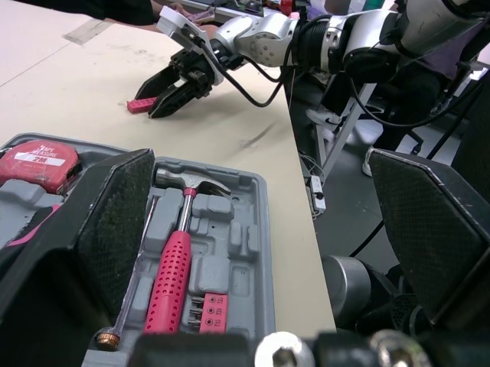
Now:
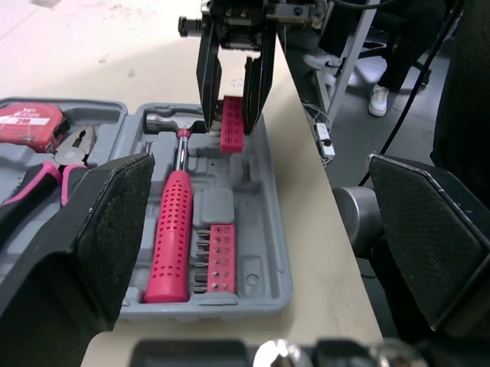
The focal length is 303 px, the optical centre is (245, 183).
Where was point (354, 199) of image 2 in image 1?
[343, 269]
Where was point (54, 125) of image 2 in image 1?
[68, 167]
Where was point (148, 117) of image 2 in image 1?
[159, 171]
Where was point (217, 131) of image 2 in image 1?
[221, 194]
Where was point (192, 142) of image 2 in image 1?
[197, 202]
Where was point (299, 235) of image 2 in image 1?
[288, 311]
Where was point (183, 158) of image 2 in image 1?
[186, 218]
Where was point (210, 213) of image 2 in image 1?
[205, 279]
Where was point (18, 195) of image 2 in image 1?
[24, 237]
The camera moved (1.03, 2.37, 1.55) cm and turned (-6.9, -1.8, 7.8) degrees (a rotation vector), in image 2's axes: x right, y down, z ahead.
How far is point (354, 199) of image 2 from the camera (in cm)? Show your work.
Match in image 1: (343, 269)
Lens distortion: small
With the camera's turn undone = (343, 269) rotated by (6.9, 1.8, -7.8) degrees = (359, 217)
Disparity in y = 217 − 199 = 18 px
Pixels from centre = 217 − 183 = 34 px
Depth = (focal length × move down − pixels from centre × move ahead) ÷ disparity = (303 × 2.37 − 34 × 1.55) ÷ 18 = (718.11 − 52.7) ÷ 18 = 665.41 ÷ 18 = 37.0 cm
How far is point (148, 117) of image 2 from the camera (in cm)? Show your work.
Match in image 1: (159, 171)
Lens distortion: small
With the camera's turn undone = (159, 171) rotated by (6.9, 1.8, -7.8) degrees = (165, 146)
Disparity in y = 146 − 117 = 29 px
Pixels from centre = 146 − 183 = -37 px
Depth = (focal length × move down − pixels from centre × move ahead) ÷ disparity = (303 × 2.37 − (-37) × 1.55) ÷ 29 = (718.11 − (-57.35)) ÷ 29 = 775.46 ÷ 29 = 26.7 cm
